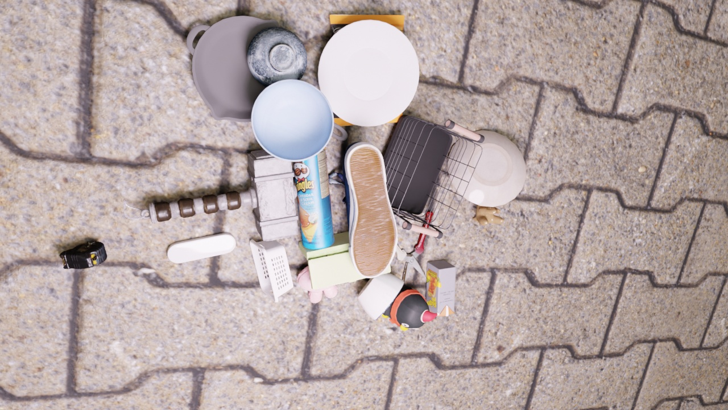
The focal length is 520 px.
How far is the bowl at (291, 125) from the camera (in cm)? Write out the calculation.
Edge pixels: (250, 120), (333, 120)
Real span ≈ 15.6 cm
Span in pixels = 333 − 250 = 83 px
Depth = focal length × real span ÷ span in pixels = 520 × 15.6 ÷ 83 = 97.7 cm
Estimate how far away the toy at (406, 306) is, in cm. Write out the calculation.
Edge pixels: (399, 292), (434, 319)
Real span ≈ 10.6 cm
Span in pixels = √((434 − 399)² + (319 − 292)²) = 44 px
Depth = focal length × real span ÷ span in pixels = 520 × 10.6 ÷ 44 = 125.3 cm
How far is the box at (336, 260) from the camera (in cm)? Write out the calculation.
Edge pixels: (312, 289), (364, 276)
Real span ≈ 11.8 cm
Span in pixels = √((364 − 312)² + (289 − 276)²) = 54 px
Depth = focal length × real span ÷ span in pixels = 520 × 11.8 ÷ 54 = 113.6 cm
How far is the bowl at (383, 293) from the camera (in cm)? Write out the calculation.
Edge pixels: (394, 275), (366, 313)
Real span ≈ 11.0 cm
Span in pixels = √((394 − 366)² + (313 − 275)²) = 47 px
Depth = focal length × real span ÷ span in pixels = 520 × 11.0 ÷ 47 = 121.7 cm
